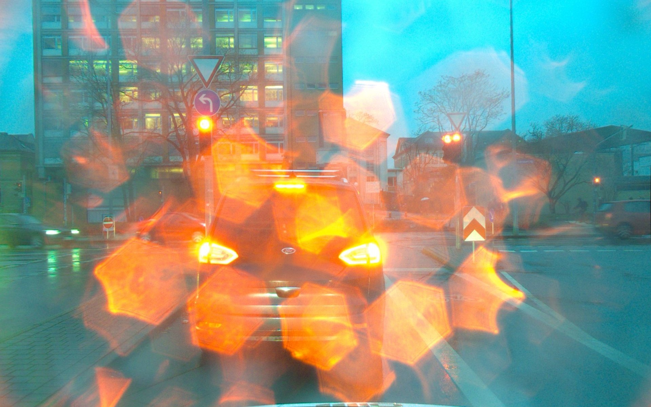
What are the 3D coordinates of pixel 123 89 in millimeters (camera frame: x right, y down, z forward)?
(-4539, -2314, 11992)

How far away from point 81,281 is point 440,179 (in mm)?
21769

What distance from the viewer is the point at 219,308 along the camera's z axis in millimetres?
4757

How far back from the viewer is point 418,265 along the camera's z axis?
12.6 m

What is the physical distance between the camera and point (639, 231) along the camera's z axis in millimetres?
20736

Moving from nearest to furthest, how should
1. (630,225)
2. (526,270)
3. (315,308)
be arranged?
(315,308)
(526,270)
(630,225)

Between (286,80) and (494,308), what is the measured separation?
6.84 metres

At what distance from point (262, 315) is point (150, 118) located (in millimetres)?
8803

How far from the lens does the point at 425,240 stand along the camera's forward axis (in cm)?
1264

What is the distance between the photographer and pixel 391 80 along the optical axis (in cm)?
1554

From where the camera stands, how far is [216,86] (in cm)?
1253

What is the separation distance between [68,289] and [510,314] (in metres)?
22.9

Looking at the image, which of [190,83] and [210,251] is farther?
[190,83]

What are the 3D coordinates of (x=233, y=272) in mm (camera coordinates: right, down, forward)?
(-826, 583, 4653)

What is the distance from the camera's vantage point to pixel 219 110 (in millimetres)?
12530

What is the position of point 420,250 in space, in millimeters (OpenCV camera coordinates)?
(2082, 1108, 12648)

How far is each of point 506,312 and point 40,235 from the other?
18647mm

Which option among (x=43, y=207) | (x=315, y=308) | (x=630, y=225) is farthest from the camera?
(x=43, y=207)

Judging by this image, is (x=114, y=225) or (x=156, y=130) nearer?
(x=156, y=130)

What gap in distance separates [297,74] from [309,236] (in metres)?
8.67

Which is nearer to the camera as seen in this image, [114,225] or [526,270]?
[526,270]

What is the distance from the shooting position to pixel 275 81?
12.8 meters

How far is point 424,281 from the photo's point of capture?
1259 cm
